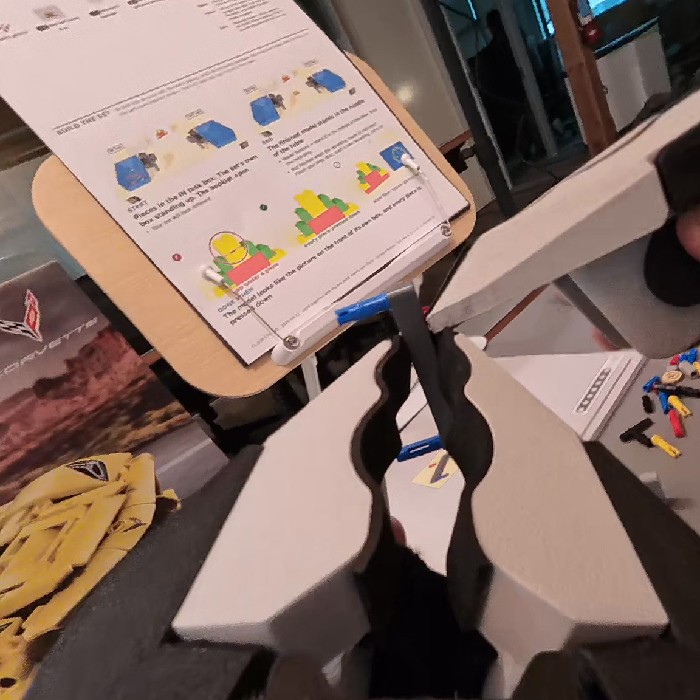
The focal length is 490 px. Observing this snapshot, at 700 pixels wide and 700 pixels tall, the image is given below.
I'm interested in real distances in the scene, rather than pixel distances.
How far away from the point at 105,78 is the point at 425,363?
452mm

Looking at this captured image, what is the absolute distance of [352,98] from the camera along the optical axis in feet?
1.713

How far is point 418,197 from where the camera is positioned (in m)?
0.501

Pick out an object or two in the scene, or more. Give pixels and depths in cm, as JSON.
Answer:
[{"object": "dark grey beam", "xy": [431, 385], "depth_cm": 13.9}, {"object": "wooden stand", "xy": [141, 313], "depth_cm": 41.0}, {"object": "blue pin", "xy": [361, 309], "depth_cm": 14.3}]

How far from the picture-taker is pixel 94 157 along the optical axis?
44.1 centimetres

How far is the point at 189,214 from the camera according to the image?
44.3 cm

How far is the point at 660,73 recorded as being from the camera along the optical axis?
4.598 meters

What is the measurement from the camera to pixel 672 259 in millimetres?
118

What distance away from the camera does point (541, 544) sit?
0.225ft

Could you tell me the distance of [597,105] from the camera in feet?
13.057

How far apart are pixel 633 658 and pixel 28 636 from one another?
0.367 meters

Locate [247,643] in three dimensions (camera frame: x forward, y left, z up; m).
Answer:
(0.062, 0.012, -0.038)

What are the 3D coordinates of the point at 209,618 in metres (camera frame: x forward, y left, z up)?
(0.065, 0.018, -0.036)
